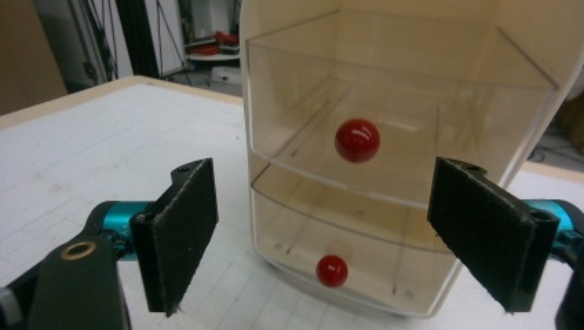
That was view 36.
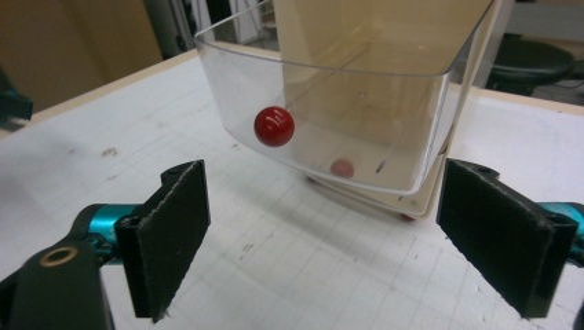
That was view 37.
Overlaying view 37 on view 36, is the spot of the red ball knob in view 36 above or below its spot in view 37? below
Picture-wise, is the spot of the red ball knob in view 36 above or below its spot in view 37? below
